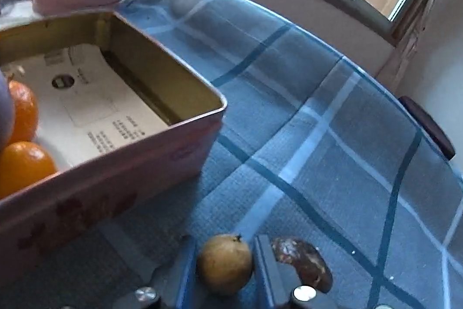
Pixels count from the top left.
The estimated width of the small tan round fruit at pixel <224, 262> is 2.5 cm.
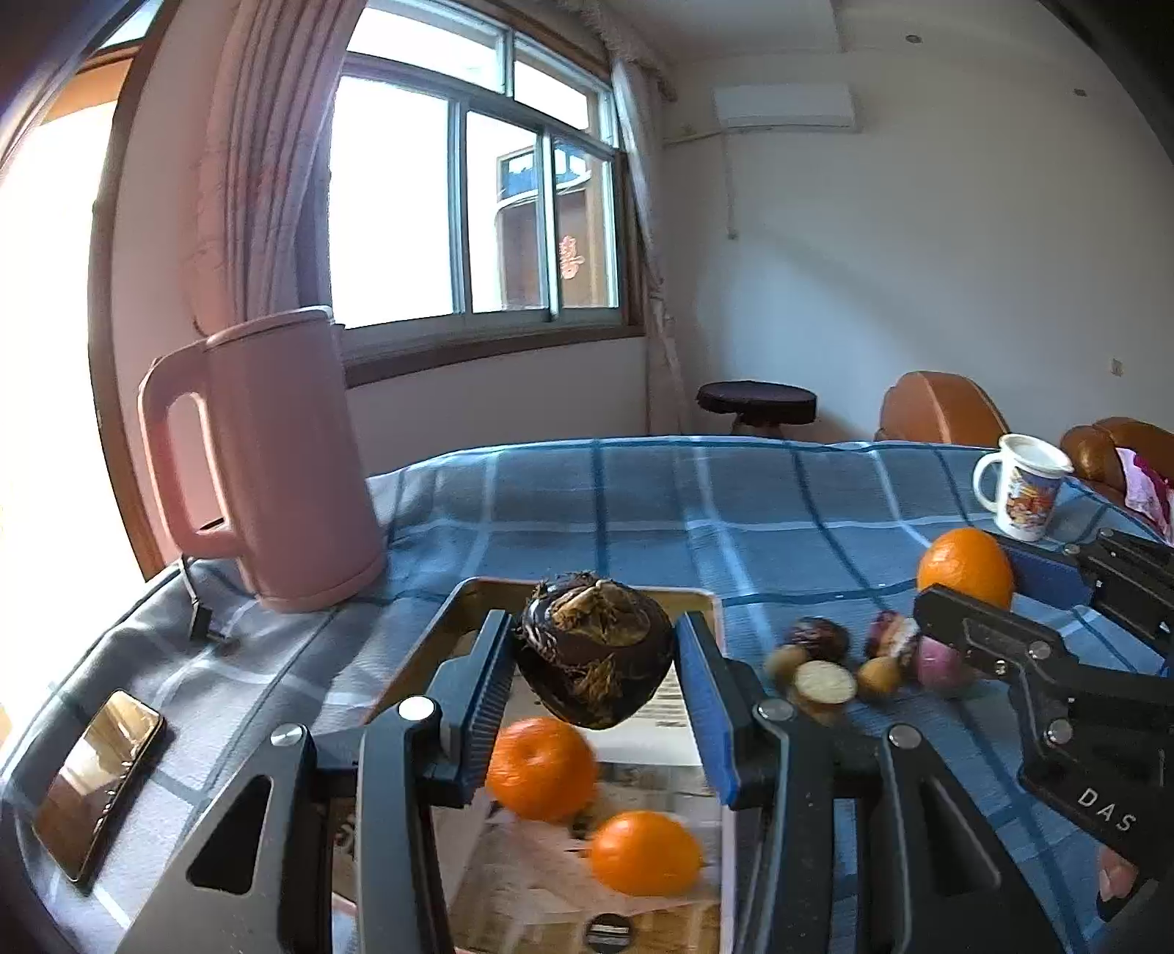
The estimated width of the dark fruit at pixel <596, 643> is 3.9 cm.
